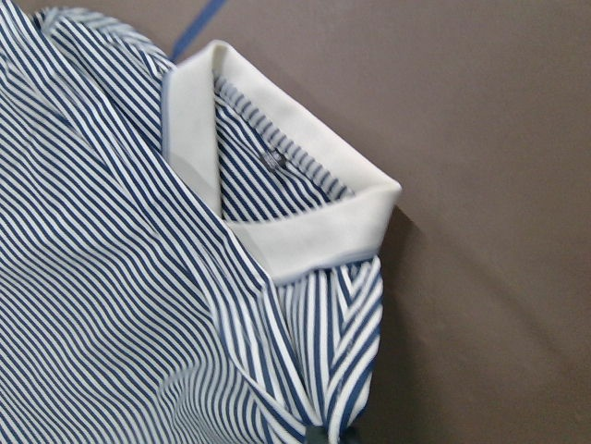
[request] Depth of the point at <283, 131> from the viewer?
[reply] about 0.254 metres
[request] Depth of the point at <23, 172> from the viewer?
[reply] about 0.302 metres
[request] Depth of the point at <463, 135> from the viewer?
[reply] about 0.253 metres
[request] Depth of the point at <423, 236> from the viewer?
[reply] about 0.259 metres
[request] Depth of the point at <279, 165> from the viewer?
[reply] about 0.255 metres
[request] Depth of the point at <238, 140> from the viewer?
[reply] about 0.264 metres
